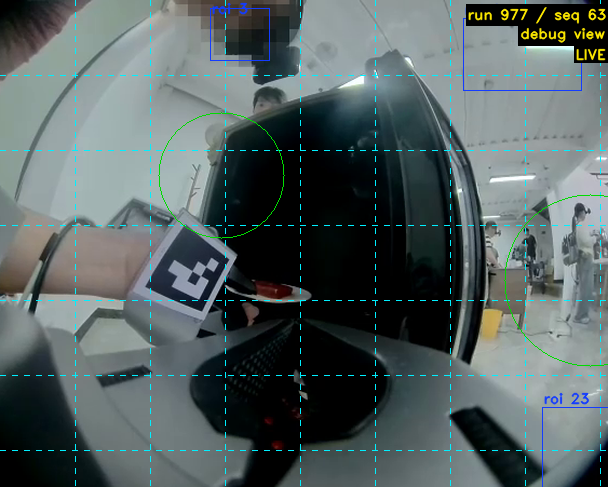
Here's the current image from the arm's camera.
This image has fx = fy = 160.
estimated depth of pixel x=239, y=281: 20.9 cm
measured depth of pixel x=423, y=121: 12.4 cm
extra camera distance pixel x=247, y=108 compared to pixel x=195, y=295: 181.0 cm
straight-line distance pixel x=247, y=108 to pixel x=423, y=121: 274.1 cm
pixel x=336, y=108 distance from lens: 22.9 cm
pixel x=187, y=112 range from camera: 142.2 cm
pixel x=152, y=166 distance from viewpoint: 123.3 cm
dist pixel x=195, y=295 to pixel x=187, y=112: 253.1 cm
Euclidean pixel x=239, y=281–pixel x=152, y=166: 200.7 cm
